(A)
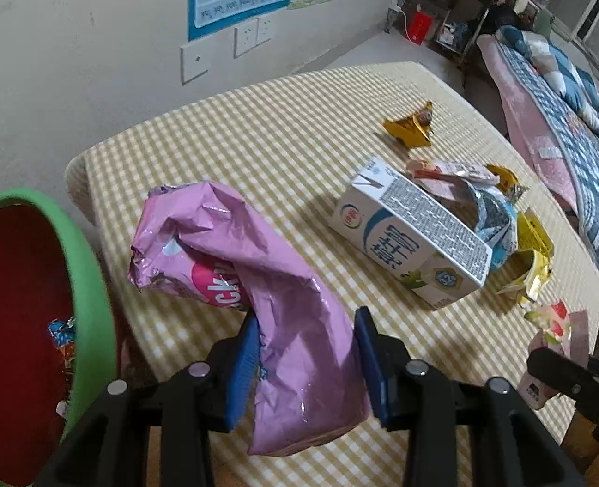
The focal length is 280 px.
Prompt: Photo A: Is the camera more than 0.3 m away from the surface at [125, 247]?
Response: No.

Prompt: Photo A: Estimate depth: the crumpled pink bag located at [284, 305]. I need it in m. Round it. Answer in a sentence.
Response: That's 0.11 m.

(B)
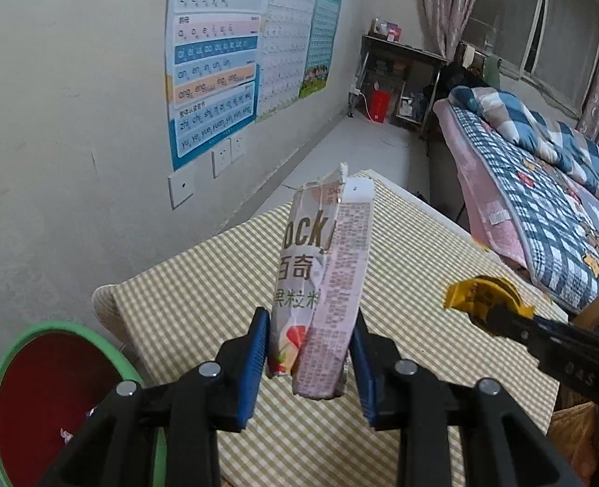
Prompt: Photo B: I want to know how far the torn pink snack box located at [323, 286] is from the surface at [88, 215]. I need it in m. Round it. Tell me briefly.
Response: Best guess: 0.49 m.

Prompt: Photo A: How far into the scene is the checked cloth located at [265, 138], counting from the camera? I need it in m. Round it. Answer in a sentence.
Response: I'd estimate 0.25 m.

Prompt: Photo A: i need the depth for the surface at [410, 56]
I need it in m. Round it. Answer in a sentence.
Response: I'd say 1.53 m.

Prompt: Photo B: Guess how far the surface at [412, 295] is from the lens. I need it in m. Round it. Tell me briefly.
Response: Depth: 0.36 m.

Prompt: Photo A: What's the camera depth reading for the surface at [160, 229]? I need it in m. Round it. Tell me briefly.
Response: 0.10 m from the camera.

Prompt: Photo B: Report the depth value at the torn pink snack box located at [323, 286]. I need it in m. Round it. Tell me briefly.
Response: About 0.11 m.

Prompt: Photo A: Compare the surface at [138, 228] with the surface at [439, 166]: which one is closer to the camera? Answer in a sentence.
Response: The surface at [138, 228] is in front.

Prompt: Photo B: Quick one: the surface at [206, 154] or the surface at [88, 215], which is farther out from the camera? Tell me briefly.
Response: The surface at [206, 154].

